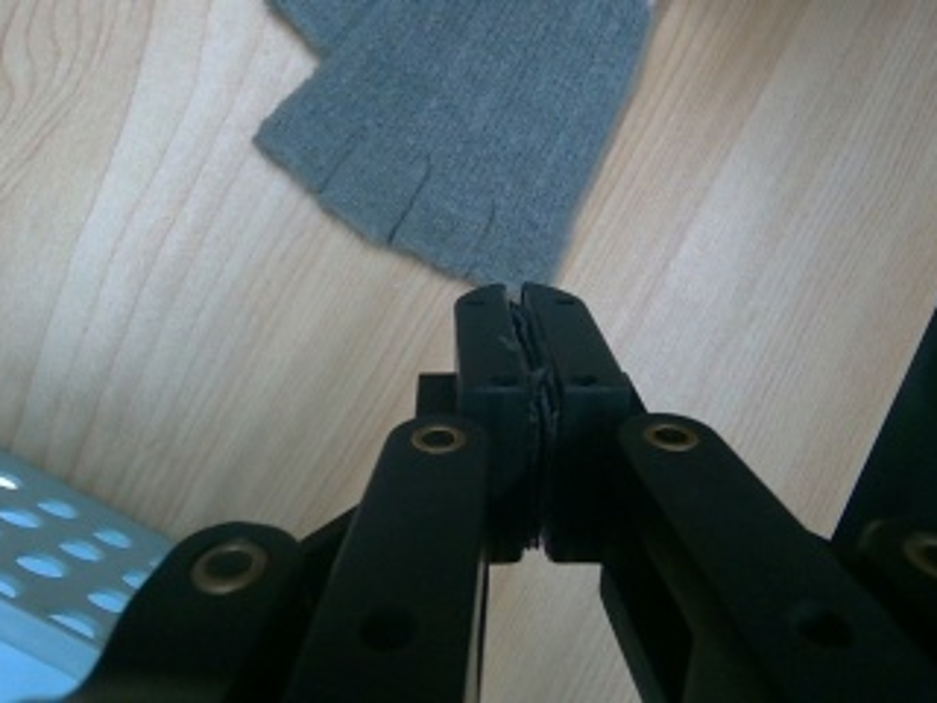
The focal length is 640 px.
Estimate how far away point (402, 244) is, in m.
0.184
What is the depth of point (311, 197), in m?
0.185
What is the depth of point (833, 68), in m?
0.204
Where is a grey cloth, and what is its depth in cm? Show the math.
Position in the image: (443, 127)
Opposite edges: (332, 47), (599, 158)
Span in pixels = sqrt((599 - 332)**2 + (158 - 47)**2) = 289 px
Physical span ~ 8.6 cm
Depth = focal length * physical span / span in pixels = 640 * 8.6 / 289 = 19.0 cm
